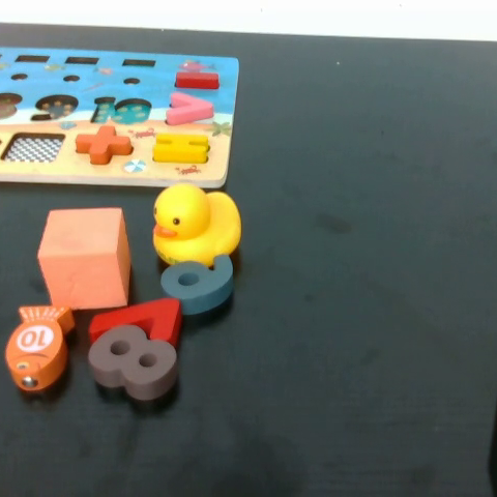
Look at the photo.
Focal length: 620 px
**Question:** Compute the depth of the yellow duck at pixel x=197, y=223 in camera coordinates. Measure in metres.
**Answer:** 0.297

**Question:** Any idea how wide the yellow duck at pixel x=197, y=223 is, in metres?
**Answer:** 0.043

